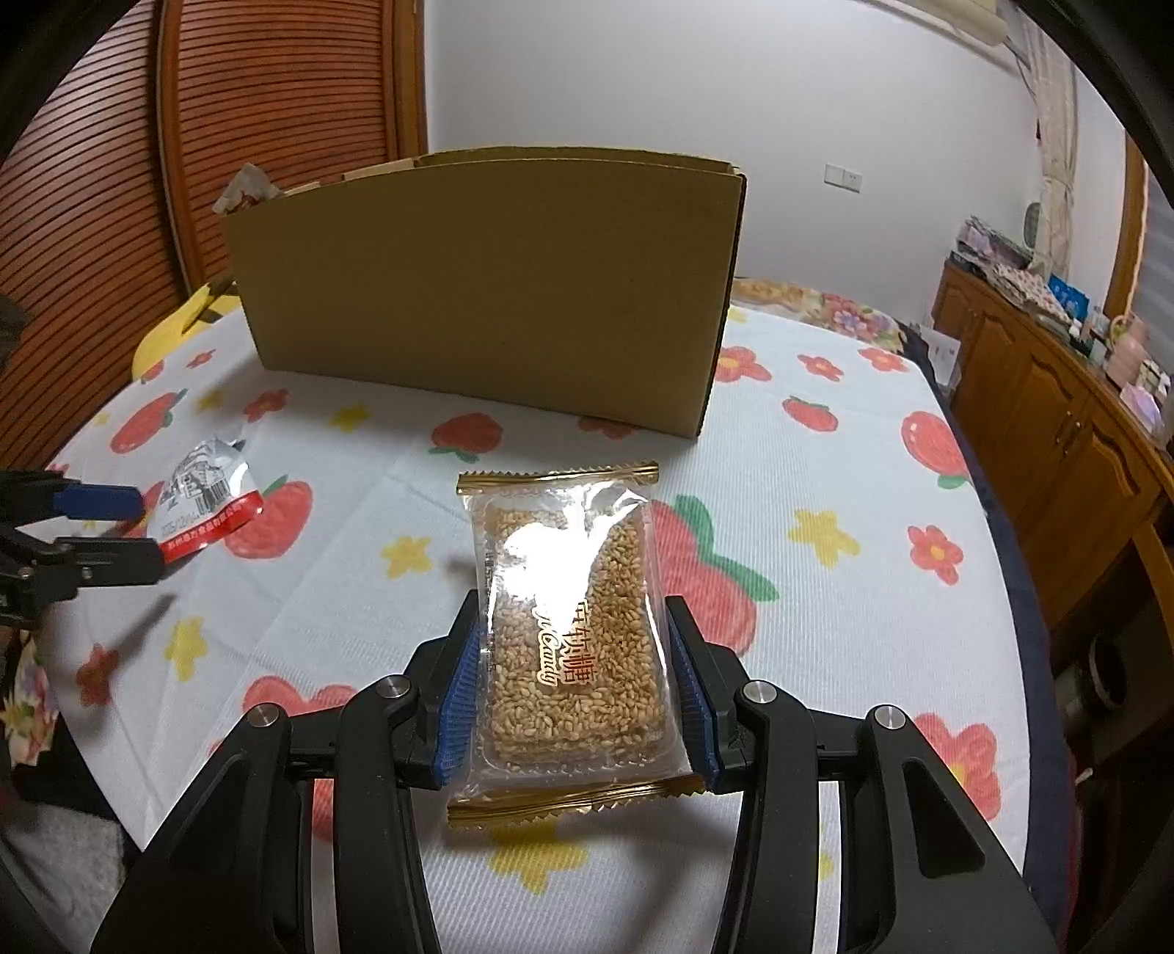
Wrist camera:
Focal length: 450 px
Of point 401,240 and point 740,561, point 740,561 is lower.
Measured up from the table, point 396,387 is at 0.0 cm.
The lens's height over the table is 12.8 cm.
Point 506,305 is 5.6 cm above the table.
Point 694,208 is 10.6 cm above the table.
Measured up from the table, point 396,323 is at 4.2 cm.
